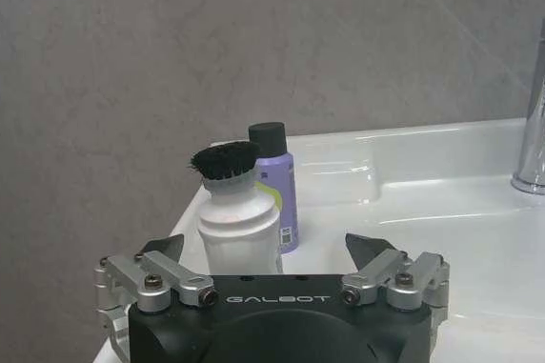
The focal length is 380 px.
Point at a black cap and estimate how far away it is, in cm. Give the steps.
Pixel: (267, 134)
Edges: (265, 123), (269, 157)
Size in the image = sqrt((269 - 265)^2 + (157 - 123)^2) = 34 px
True size: about 3.0 cm
Distance from the camera = focal length * true size / size in the image = 380 * 3.0 / 34 = 33.5 cm
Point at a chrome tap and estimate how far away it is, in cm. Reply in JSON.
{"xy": [532, 177], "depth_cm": 42.4}
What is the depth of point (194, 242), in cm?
34.0
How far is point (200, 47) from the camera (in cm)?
49.0
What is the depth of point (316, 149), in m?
0.488
